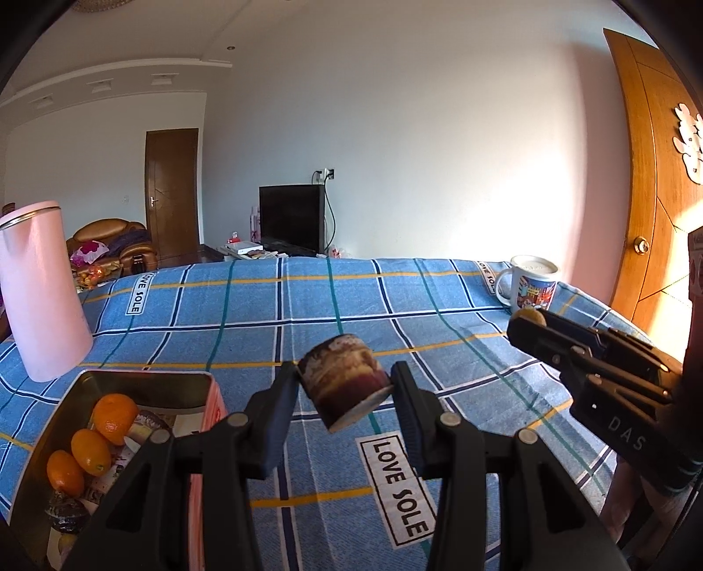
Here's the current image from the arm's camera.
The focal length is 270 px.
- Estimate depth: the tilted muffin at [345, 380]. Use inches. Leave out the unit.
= 3.9
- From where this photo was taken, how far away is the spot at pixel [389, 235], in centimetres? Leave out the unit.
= 147.2
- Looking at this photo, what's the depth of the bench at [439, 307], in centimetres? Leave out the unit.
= 40.6
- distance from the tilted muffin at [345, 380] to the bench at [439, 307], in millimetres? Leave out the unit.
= 344
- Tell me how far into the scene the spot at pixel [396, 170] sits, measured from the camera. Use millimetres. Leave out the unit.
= 1312
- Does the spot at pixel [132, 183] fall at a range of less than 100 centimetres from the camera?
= No
